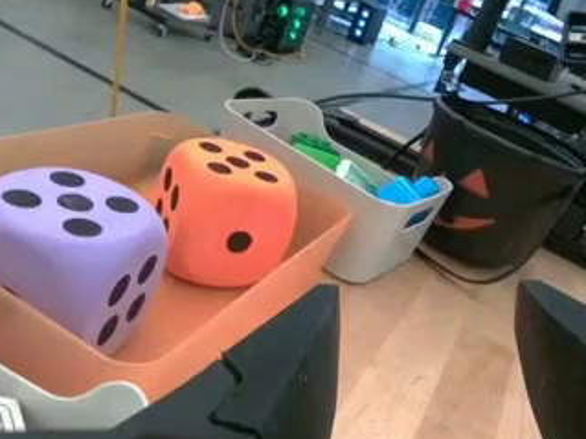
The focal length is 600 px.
Does the surface at [59, 83] appear closer to the camera than the dice at [54, 258] in this picture? Answer yes or no. No
Which is at less depth: the surface at [480, 401] or the surface at [384, 243]? Reply in plain English. The surface at [480, 401] is closer.
Find how much deeper the surface at [373, 24] is than the surface at [182, 395] in this image. Reply in plain English. Roughly 194.3 inches farther from the camera.
